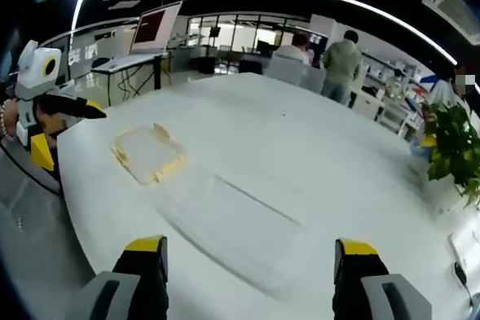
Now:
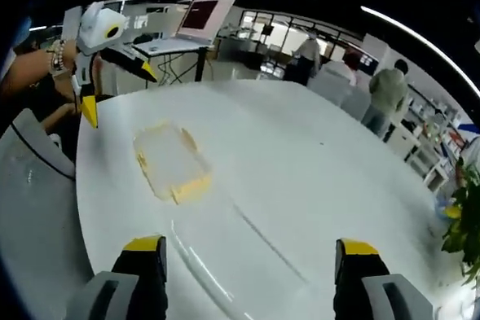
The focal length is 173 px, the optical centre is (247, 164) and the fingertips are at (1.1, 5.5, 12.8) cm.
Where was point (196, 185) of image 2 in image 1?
[175, 165]
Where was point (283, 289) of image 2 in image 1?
[280, 236]
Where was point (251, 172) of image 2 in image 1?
[223, 146]
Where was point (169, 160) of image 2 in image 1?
[147, 152]
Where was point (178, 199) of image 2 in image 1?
[160, 179]
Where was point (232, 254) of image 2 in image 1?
[223, 215]
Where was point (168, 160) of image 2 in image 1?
[145, 153]
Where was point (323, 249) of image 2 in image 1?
[310, 197]
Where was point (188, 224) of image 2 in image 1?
[173, 197]
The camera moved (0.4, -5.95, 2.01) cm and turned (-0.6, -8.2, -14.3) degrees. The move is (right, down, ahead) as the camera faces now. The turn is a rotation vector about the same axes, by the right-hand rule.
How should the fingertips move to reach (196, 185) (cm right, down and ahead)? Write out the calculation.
Same point in image 1: (175, 165)
Lens distortion: small
Without the rotation = (175, 165) rotated by (0.6, 8.2, 14.3) degrees = (204, 149)
Shift in y = 149 - 185 = -36 px
Pixels from centre = 149 - 164 = -15 px
Depth = (focal length * move down - pixels from centre * move ahead) / shift = (173 * (-5.95) - (-15) * 2.01) / (-36) = (-1029.35 - (-30.15)) / (-36) = -999.2 / (-36) = 27.8 cm
Right of the camera: about -8.6 cm
Down from the camera: about 3.6 cm
From the fingertips = (right, down, depth) - fingertips = (-8.6, 3.6, 27.8) - (1.1, 5.5, 12.8) = (-9.7, -1.9, 15.0) cm
Would closing now pinch that exact spot? no
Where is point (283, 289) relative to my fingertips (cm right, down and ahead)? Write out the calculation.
Same point in image 1: (280, 236)
Lens distortion: too large to triangulate
Estimated depth: about 18.1 cm
Right of the camera: about 4.7 cm
Down from the camera: about 16.5 cm
From the fingertips = (right, down, depth) - fingertips = (4.7, 16.5, 18.1) - (1.1, 5.5, 12.8) = (3.6, 11.0, 5.3) cm
Would closing now pinch that exact spot? no
